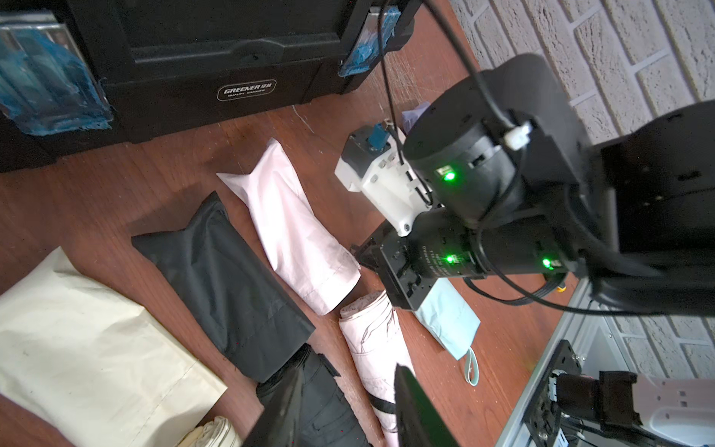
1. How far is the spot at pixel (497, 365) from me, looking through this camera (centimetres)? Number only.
41.1
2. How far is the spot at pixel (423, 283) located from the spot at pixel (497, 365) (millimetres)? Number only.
294
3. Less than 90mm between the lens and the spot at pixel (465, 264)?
no
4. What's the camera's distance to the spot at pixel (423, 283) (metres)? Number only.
0.230
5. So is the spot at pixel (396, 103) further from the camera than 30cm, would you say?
yes
